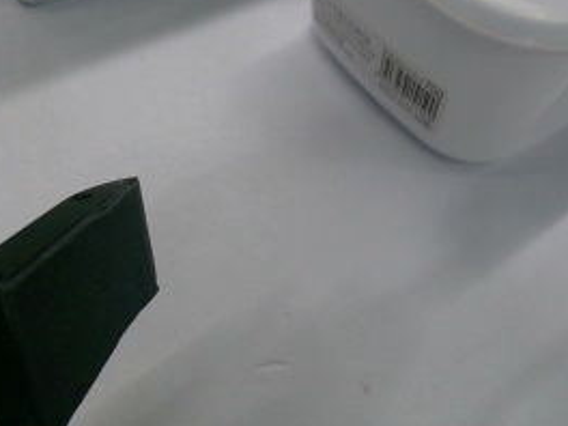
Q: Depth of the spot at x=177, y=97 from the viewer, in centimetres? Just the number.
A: 17.6
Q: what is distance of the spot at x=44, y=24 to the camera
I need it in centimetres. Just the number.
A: 19.9
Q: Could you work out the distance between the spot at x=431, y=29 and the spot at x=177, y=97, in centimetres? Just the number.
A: 9.5
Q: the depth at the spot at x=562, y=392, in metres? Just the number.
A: 0.116
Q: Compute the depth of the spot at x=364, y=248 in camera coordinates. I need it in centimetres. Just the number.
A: 14.1
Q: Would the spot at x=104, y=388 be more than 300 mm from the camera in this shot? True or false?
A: False
